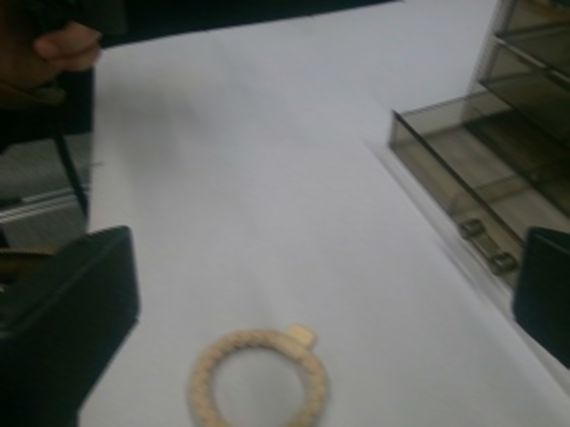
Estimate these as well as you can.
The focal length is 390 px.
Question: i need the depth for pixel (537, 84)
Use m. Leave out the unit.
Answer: 0.235

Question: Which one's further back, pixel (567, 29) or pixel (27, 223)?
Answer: pixel (27, 223)

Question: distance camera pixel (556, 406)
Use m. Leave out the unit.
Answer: 0.167

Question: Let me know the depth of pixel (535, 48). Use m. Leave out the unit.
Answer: 0.232

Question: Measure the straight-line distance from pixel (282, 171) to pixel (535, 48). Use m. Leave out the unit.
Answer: 0.173

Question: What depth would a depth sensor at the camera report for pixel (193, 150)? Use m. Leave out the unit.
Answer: 0.296

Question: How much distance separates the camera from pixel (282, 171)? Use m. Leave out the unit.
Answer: 0.276

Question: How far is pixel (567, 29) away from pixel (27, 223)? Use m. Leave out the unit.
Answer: 1.361

